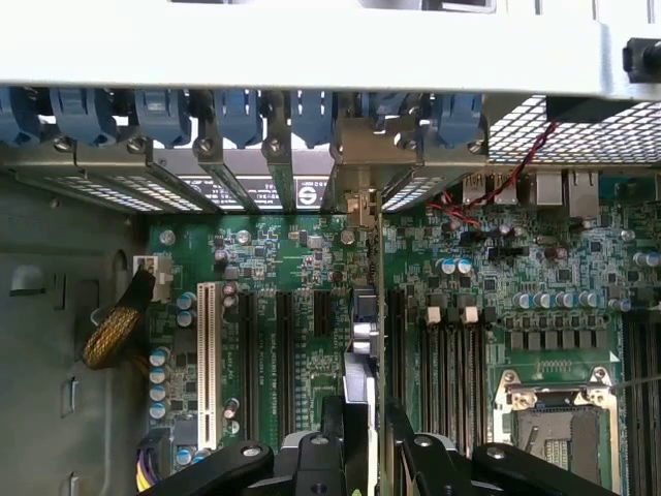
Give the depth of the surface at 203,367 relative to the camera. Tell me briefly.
Depth: 213 millimetres.
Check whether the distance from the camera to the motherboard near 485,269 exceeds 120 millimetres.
yep
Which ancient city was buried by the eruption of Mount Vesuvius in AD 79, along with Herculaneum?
The city of Pompeii was buried by the eruption.
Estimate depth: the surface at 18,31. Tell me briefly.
Estimated at 75 millimetres.
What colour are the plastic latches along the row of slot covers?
Blue
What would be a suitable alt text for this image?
A black gripper works around an upright card inside an open computer case.
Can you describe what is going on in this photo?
A black gripper reaches into an open computer case and is positioned around an upright card above a green circuit board. The board is crowded with slots, capacitors and connectors, and a row of metal slot covers with plastic latches runs along the top. A bundle of cable in a braided sleeve sits on the left.
